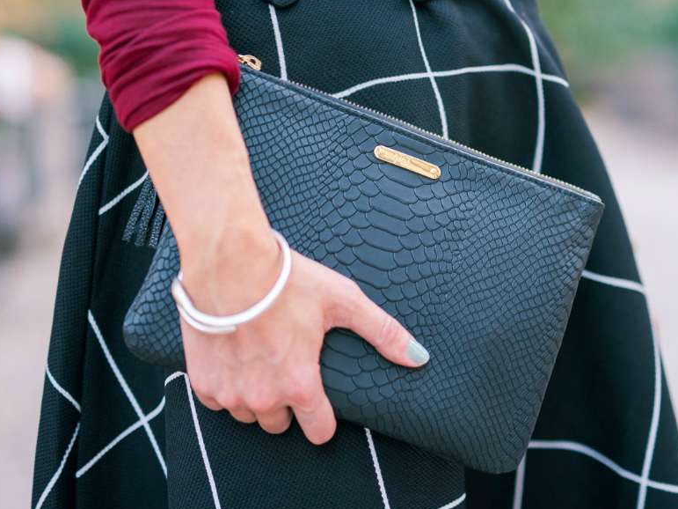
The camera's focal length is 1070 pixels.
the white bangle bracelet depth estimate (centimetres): 59.5
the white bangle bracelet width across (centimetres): 6.4
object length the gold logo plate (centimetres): 4.3
